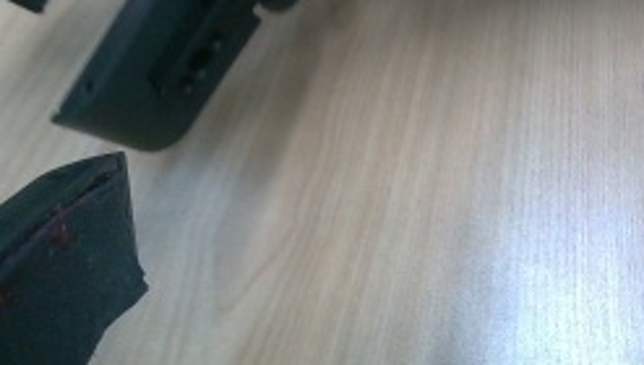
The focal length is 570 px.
The photo places the surface at [170, 301] at a depth of 6.4 inches.
Between the surface at [56, 134] and the surface at [189, 355], the object deeper in the scene is the surface at [56, 134].
The camera's distance to the surface at [567, 280] comes out to 6.4 inches.
